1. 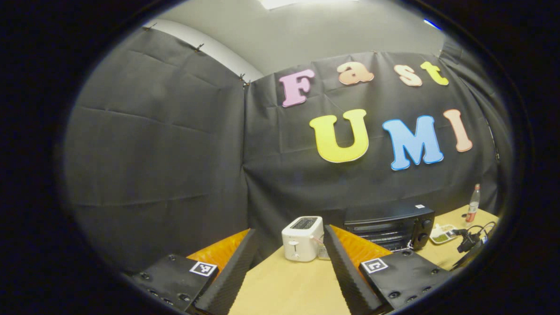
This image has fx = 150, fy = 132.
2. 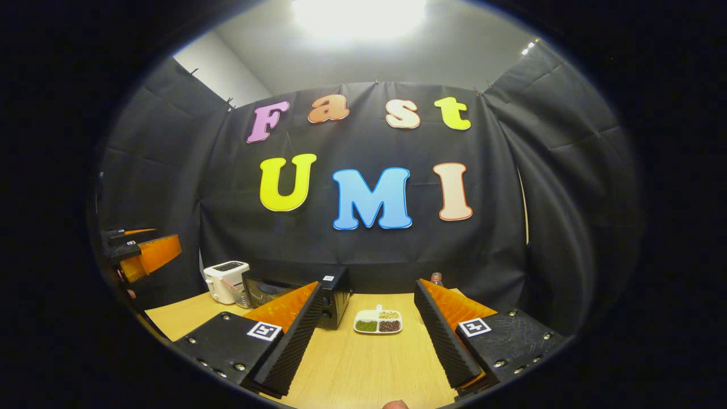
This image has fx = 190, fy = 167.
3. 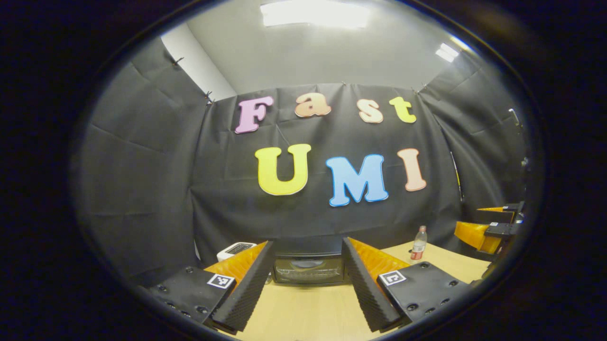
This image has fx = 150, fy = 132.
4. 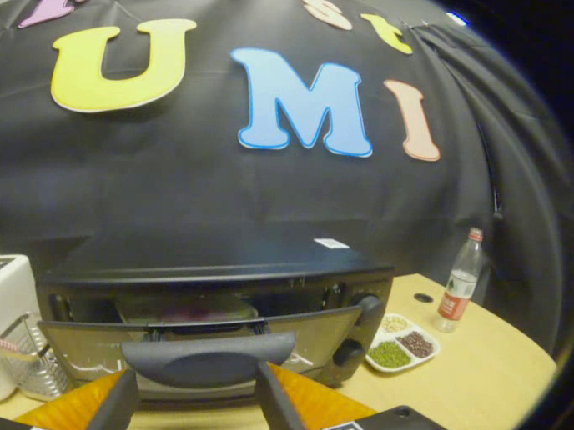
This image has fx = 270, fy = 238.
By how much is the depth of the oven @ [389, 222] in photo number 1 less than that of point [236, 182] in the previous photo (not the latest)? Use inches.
21.8 inches.

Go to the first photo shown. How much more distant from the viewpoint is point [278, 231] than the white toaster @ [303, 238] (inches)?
17.4 inches.

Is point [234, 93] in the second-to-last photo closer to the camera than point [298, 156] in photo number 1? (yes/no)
No.

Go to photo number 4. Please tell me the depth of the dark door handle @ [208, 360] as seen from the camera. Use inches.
5.3 inches.

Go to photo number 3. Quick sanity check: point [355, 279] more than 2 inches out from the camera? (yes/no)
Yes.

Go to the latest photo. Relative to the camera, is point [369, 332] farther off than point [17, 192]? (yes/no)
No.

